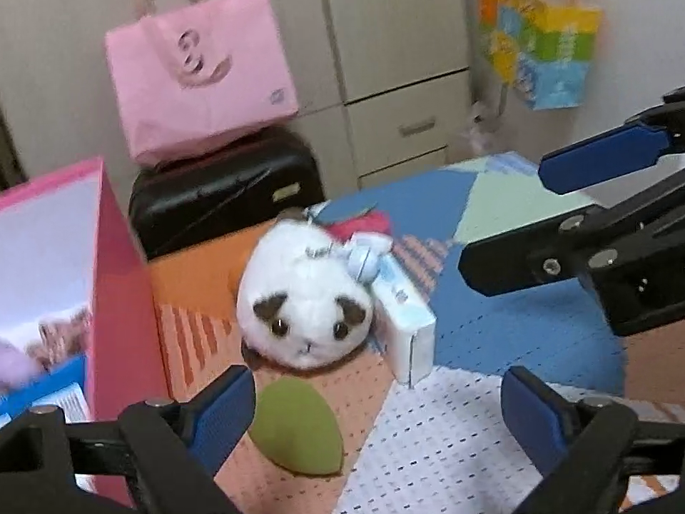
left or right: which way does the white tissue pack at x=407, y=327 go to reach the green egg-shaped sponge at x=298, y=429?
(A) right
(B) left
(B) left

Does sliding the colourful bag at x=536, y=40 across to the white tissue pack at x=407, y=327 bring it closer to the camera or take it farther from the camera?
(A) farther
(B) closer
(B) closer

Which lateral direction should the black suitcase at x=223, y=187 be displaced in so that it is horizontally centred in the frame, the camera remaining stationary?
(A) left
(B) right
(B) right

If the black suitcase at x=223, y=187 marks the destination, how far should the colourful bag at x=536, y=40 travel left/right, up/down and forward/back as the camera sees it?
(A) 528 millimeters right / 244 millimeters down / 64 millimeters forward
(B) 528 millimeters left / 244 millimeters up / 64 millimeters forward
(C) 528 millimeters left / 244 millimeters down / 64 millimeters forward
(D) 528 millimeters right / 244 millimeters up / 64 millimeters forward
(C) 528 millimeters left / 244 millimeters down / 64 millimeters forward

